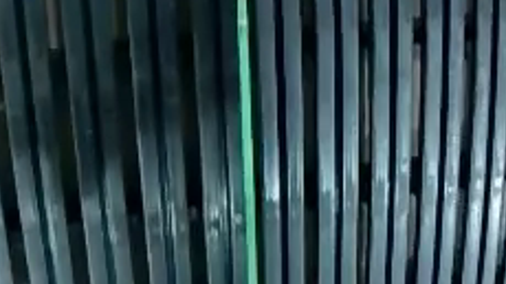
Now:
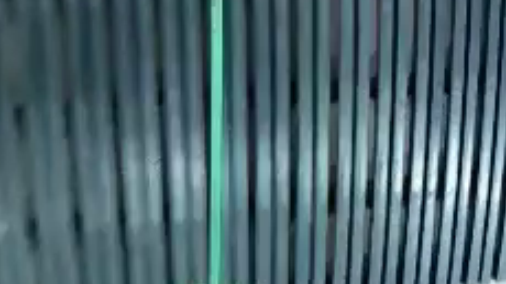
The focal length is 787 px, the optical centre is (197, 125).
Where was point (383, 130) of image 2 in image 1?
[474, 219]
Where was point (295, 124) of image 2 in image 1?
[367, 216]
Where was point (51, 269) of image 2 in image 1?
out of view
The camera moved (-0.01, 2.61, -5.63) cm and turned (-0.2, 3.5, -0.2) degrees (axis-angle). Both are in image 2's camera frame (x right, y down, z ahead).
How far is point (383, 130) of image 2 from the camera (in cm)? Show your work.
Match in image 1: (474, 219)
Lens distortion: too large to triangulate
Depth: about 28.4 cm
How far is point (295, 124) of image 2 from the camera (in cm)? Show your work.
Match in image 1: (367, 216)
Lens distortion: small
Without the rotation = (367, 216) rotated by (0.2, -3.5, 0.2) degrees = (317, 213)
Shift in y = 213 - 124 = 89 px
Pixels from centre = 213 - 125 = 88 px
Depth = (focal length * move down - pixels from centre * move ahead) / shift = (787 * 2.61 - 88 * (-5.63)) / 89 = (2054.07 - (-495.44)) / 89 = 2549.51 / 89 = 28.6 cm
